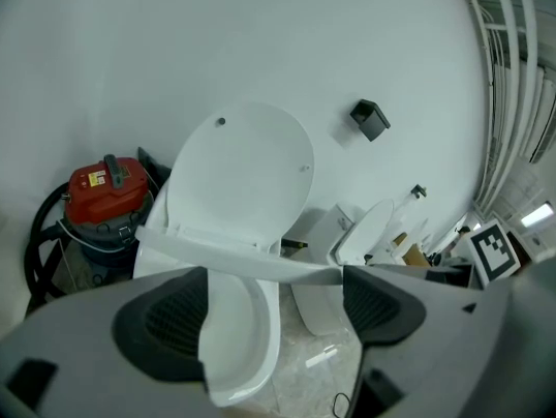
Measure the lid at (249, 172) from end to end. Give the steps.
Physical span: about 36.0 cm
Opposite edges: (176, 160), (312, 183)
Span in the image = sqrt((312 - 176)^2 + (183 - 160)^2) = 138 px
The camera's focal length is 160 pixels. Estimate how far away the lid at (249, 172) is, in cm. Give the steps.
Depth = focal length * physical span / span in the image = 160 * 36.0 / 138 = 41.7 cm
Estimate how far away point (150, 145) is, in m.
0.576
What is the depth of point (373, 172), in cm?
93.6
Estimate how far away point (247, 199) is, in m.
0.428
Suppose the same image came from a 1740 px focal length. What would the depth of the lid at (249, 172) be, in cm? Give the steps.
Depth = focal length * physical span / span in the image = 1740 * 36.0 / 138 = 453.9 cm
